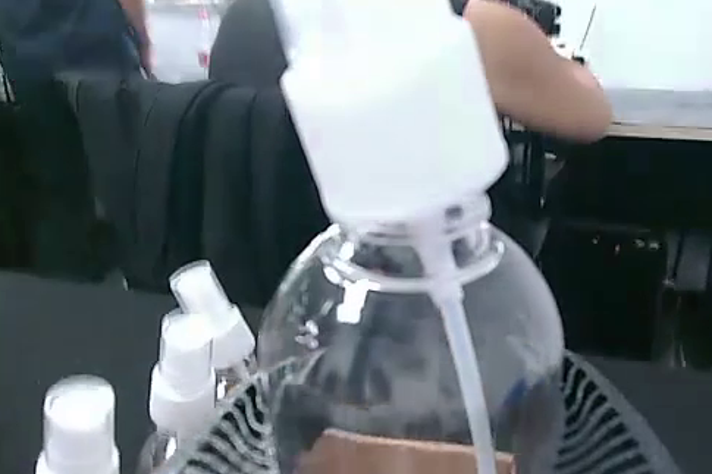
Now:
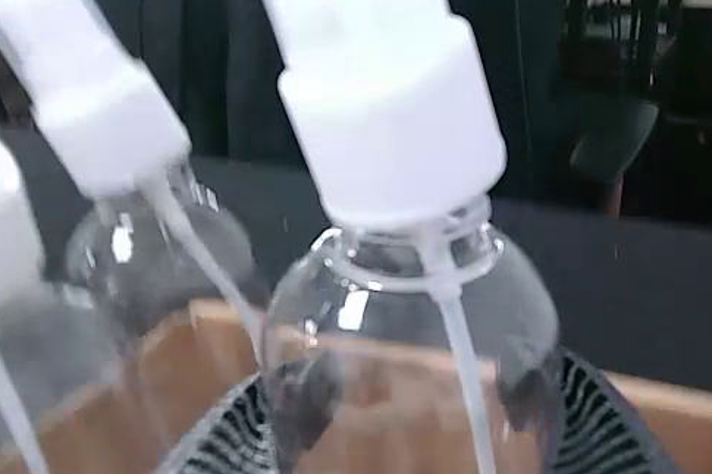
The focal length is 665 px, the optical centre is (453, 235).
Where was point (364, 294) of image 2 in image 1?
moved
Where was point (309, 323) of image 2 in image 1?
moved
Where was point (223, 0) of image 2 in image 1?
[201, 172]
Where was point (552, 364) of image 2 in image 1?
on the gripper
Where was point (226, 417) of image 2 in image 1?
on the gripper
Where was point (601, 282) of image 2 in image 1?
hidden
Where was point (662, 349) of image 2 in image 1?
hidden
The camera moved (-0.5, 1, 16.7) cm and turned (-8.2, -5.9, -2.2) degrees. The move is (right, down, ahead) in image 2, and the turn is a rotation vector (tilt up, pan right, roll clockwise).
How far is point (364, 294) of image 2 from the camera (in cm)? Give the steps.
In image 1: it moved, so can't triangulate
Depth by eye ≈ 9.7 cm
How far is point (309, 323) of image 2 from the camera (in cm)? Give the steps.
In image 1: it moved, so can't triangulate
Depth by eye ≈ 10.0 cm
